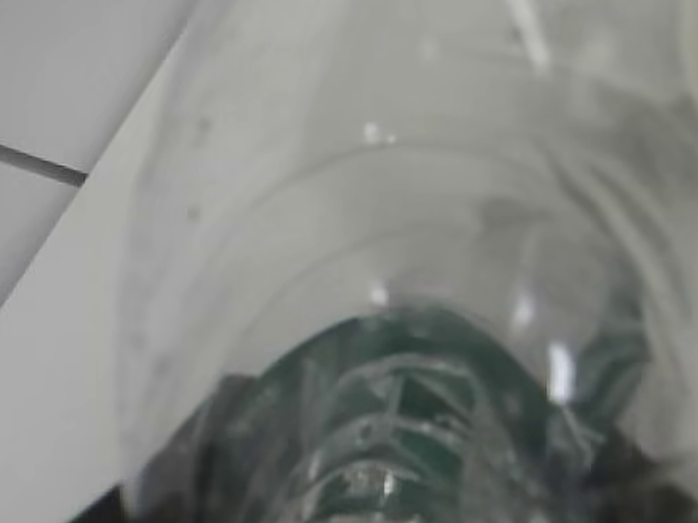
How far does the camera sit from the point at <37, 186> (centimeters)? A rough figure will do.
38 centimeters
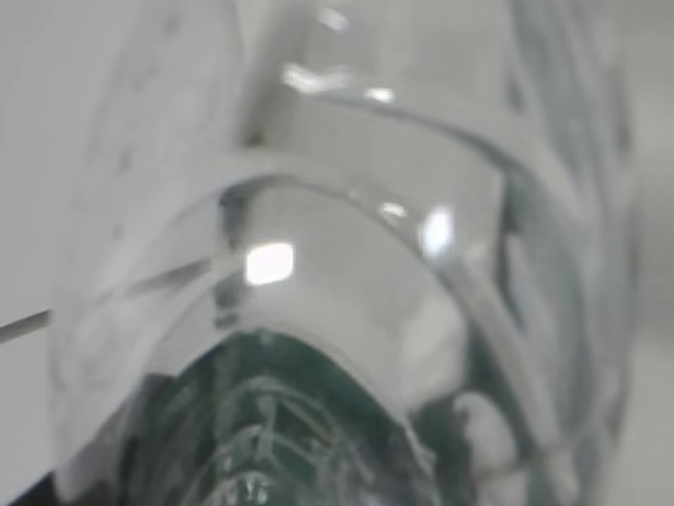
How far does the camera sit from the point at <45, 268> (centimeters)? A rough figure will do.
33 centimeters
